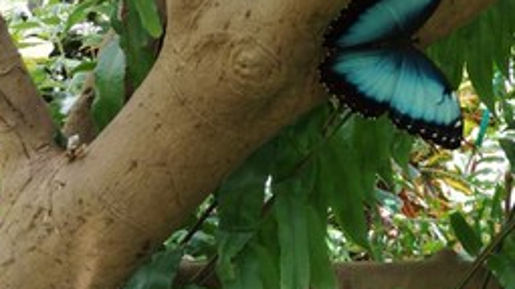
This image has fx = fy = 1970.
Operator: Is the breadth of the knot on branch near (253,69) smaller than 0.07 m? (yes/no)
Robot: yes
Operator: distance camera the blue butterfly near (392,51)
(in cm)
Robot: Depth: 118.1 cm.
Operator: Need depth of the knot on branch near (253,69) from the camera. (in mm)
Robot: 1132 mm.
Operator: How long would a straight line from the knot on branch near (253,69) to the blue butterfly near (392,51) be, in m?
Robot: roughly 0.095 m
